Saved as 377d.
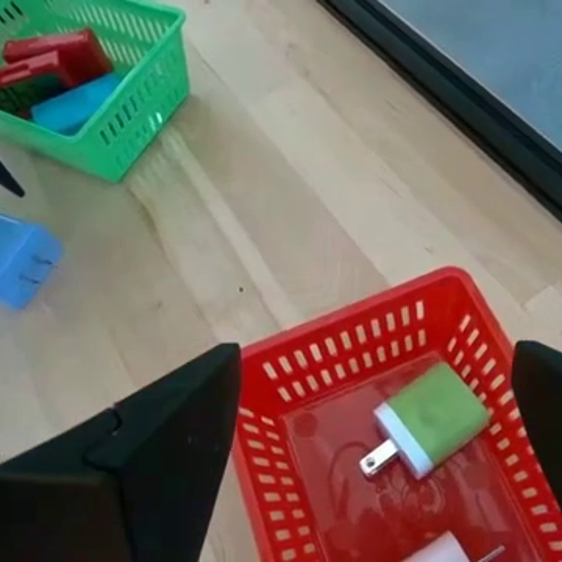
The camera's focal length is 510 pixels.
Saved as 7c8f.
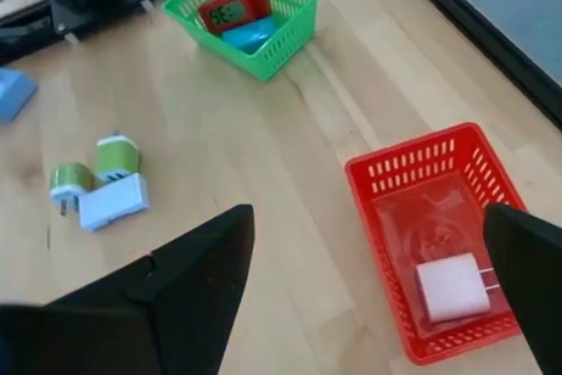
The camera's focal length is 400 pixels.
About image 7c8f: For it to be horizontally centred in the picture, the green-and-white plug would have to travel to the right.
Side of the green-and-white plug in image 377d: right.
